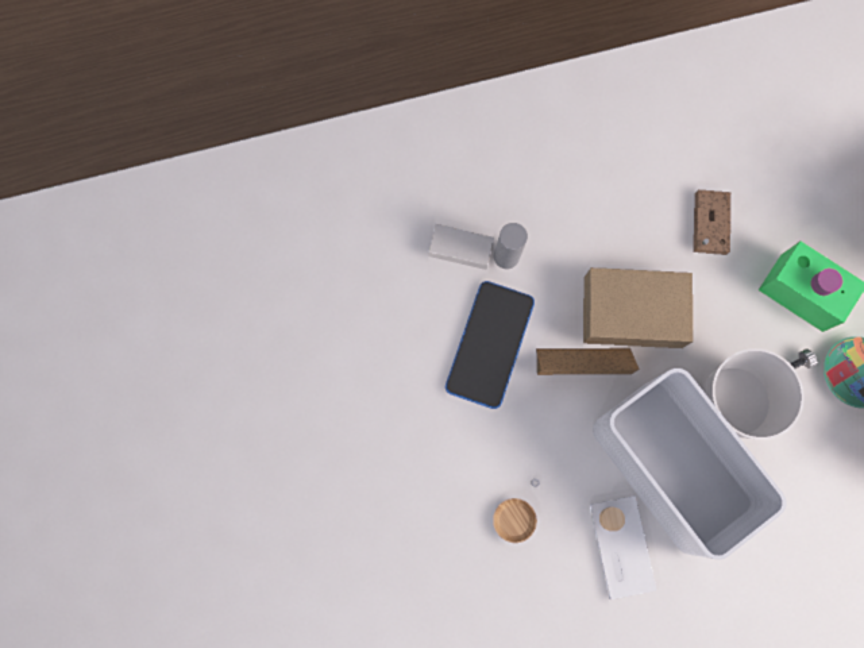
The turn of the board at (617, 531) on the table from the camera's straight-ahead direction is 14°.
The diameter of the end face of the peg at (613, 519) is 1.1 in.
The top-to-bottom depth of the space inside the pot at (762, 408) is 3.0 in.
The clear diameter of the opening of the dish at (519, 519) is 2.0 in.
